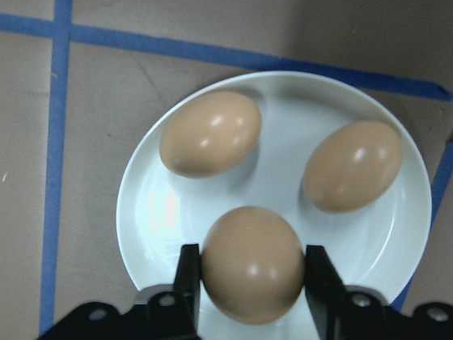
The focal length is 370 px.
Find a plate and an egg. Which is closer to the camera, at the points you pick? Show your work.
Plate: at (149, 218), depth ≈ 23.1 cm
Egg: at (252, 262), depth ≈ 13.5 cm
Compare the depths: 13.5 < 23.1
Answer: egg
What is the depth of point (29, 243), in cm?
24.6
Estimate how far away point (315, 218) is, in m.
0.233
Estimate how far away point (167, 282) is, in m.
0.243
